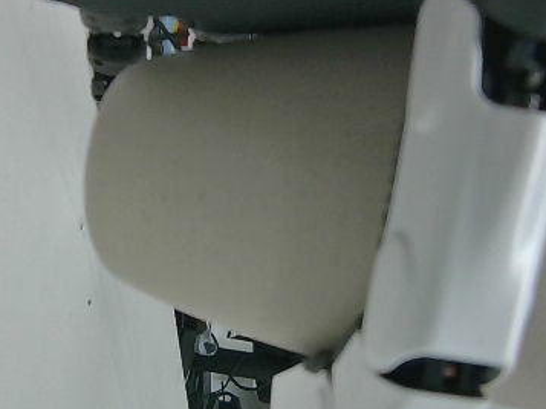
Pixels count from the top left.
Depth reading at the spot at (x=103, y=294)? Maybe 55.4 centimetres.
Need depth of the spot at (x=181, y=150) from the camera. The camera is 11.6 centimetres from the spot at (x=181, y=150).
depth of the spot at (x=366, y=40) Maybe 10.8 centimetres.
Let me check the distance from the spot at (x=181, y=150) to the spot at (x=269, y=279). Roughly 2.6 centimetres.
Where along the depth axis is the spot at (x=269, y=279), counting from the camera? 11.2 centimetres.
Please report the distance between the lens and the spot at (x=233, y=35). Close to 11.6 centimetres.
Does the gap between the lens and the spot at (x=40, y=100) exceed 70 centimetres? No
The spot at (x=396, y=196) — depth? Around 8.4 centimetres.
